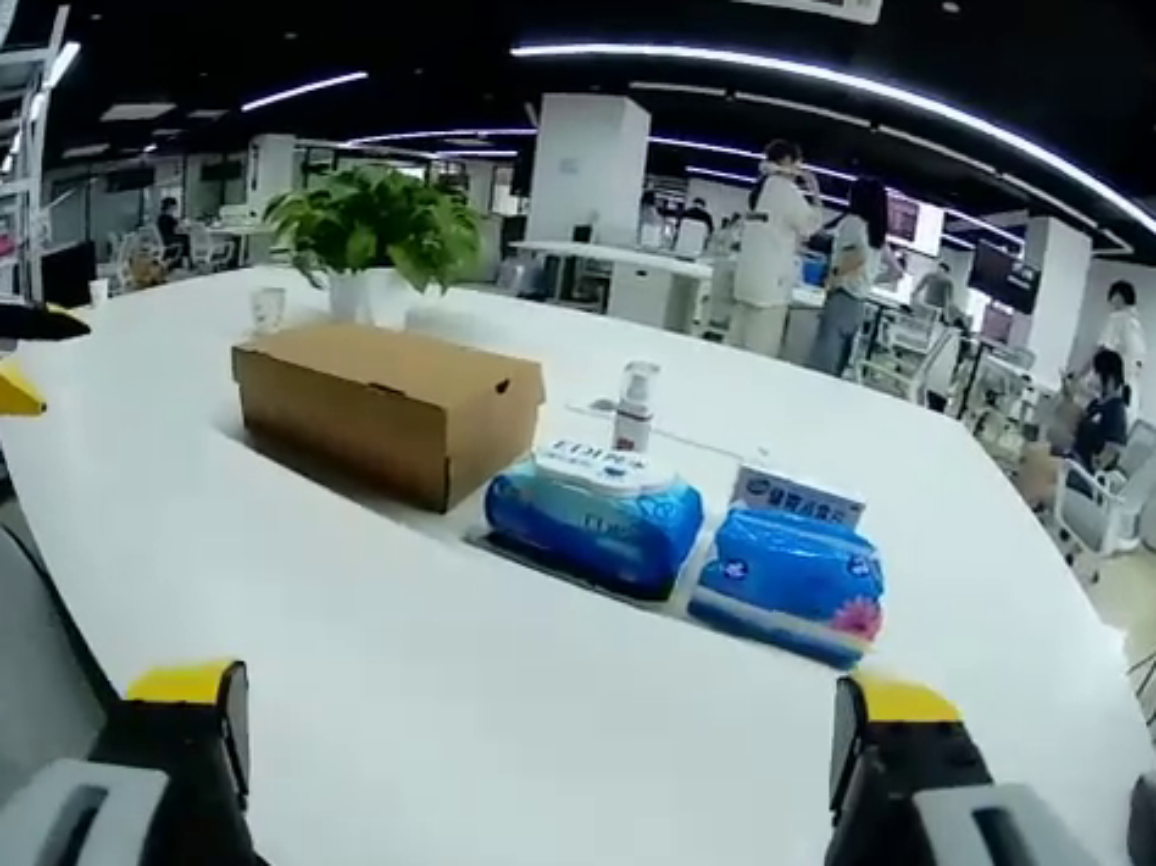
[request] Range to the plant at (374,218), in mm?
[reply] That's 740 millimetres.
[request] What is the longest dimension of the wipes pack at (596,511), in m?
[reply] About 0.138 metres, I think.
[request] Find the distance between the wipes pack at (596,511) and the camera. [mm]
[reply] Somewhere near 341 millimetres.
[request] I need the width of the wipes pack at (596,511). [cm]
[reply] 9.4 centimetres, roughly.
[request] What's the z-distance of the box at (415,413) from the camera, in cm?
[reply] About 38.1 centimetres.
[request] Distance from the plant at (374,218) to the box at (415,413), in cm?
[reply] Straight line: 51.6 centimetres.
